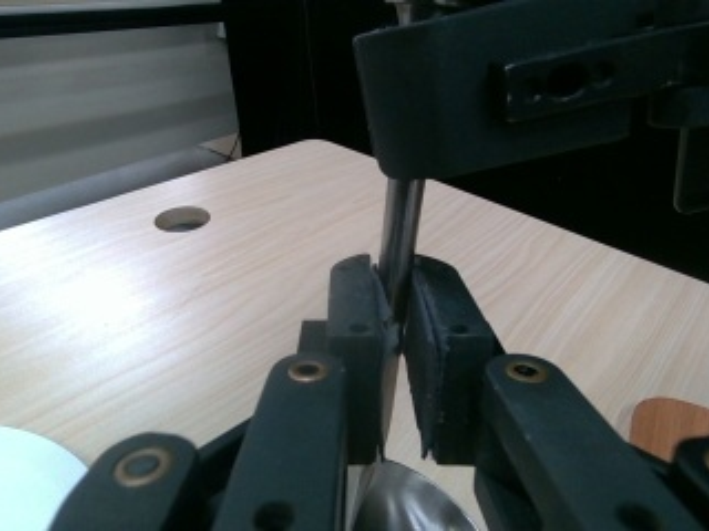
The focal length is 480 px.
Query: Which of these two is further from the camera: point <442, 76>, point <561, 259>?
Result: point <561, 259>
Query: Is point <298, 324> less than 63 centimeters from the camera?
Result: yes
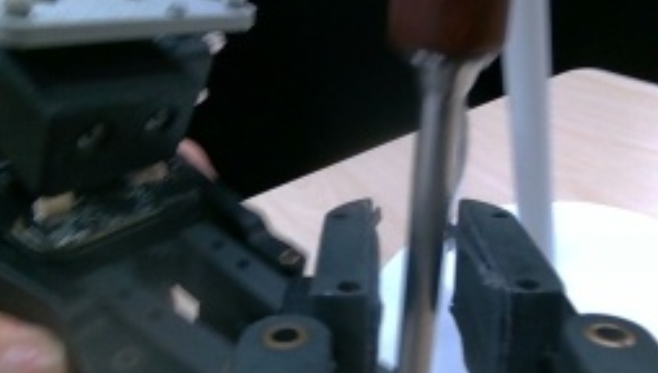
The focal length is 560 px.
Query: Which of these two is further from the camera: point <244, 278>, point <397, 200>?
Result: point <397, 200>
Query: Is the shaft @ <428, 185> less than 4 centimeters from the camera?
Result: no
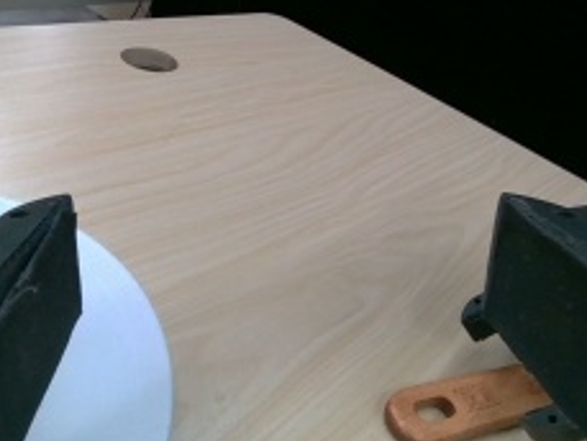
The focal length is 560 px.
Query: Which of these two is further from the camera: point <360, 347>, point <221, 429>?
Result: point <360, 347>
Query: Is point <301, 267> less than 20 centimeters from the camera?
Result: no
